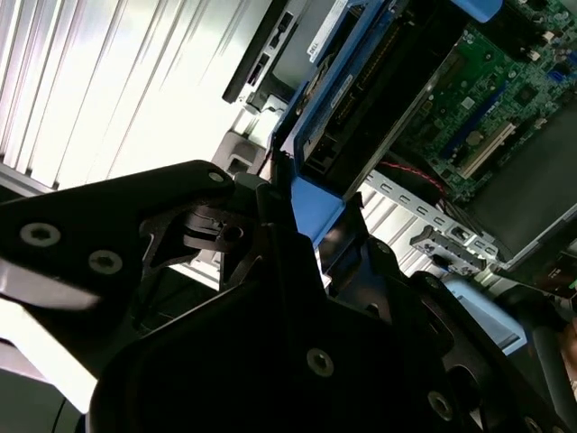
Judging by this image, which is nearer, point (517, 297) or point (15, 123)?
point (15, 123)

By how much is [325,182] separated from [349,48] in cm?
5.5

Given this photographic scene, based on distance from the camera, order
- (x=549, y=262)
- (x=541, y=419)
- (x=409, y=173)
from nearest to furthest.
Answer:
(x=541, y=419) < (x=409, y=173) < (x=549, y=262)

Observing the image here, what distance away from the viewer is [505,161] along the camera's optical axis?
0.471 metres

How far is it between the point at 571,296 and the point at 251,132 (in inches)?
22.47

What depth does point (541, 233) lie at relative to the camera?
0.371 meters

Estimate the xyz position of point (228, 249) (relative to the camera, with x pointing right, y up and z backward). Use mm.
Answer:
(-18, -11, -110)

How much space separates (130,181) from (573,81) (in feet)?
1.735

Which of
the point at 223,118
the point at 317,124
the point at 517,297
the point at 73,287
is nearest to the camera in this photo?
the point at 73,287

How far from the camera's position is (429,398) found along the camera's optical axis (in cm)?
7.0

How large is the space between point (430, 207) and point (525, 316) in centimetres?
40.8

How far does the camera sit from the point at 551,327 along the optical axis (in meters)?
0.568

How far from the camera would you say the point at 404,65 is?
124 mm

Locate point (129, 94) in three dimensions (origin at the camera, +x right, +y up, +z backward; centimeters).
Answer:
(-20.3, 15.5, -45.7)

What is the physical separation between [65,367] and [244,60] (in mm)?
260

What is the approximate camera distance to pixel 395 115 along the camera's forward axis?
0.427 feet

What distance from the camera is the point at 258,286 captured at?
8.4cm

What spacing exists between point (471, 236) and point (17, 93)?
57.3 centimetres

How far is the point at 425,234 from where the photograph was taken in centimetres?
40.1

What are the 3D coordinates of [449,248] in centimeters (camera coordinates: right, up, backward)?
(18.5, -3.9, -40.5)

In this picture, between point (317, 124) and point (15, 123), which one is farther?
point (15, 123)

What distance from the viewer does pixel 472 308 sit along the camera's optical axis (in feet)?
1.908

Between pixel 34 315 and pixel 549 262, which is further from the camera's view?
pixel 549 262
